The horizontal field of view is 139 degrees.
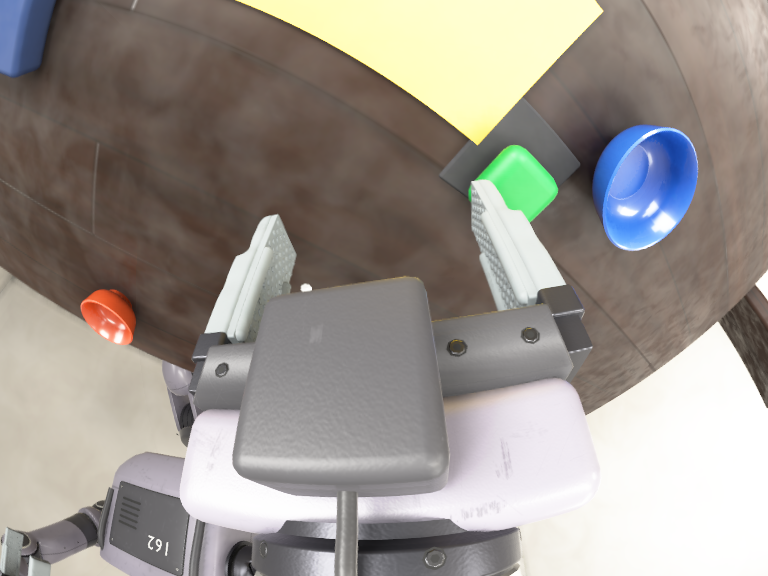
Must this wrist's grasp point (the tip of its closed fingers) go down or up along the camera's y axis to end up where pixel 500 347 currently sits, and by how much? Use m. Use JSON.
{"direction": "down", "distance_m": 0.048}

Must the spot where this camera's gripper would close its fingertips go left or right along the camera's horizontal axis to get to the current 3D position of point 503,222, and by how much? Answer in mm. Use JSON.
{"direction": "right", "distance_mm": 49}

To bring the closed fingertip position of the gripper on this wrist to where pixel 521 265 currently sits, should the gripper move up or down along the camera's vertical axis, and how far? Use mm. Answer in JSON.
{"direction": "down", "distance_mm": 27}

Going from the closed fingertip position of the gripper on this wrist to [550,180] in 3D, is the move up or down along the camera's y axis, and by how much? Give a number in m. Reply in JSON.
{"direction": "up", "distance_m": 0.026}

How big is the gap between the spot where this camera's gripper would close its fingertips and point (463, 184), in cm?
6.3

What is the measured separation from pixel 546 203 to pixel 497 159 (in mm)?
40

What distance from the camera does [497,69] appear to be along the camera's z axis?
0.426 ft

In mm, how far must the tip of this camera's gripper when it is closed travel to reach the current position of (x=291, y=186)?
63

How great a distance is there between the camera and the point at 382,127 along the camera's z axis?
0.156 meters

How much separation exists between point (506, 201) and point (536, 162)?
2.8 centimetres

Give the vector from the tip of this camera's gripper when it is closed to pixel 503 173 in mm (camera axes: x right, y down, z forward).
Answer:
(66, -26, -4)

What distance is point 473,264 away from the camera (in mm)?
225

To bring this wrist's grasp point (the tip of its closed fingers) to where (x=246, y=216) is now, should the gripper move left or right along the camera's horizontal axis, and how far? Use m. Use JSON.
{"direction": "left", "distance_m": 0.086}

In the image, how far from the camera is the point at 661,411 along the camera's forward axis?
71.08 inches

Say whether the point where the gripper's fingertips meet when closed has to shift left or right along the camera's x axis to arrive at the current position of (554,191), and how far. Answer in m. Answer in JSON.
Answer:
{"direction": "right", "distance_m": 0.101}

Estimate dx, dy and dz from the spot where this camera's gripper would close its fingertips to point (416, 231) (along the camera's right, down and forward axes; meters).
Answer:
(0.025, -0.002, 0.050)

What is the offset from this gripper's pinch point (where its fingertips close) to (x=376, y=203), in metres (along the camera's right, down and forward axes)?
(-0.001, -0.017, 0.034)

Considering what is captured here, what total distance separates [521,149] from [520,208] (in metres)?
0.034

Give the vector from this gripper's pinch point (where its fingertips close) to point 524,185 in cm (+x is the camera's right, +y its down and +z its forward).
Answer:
(8.0, -2.1, -0.1)

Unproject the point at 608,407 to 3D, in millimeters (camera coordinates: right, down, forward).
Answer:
(2096, 1115, 2279)
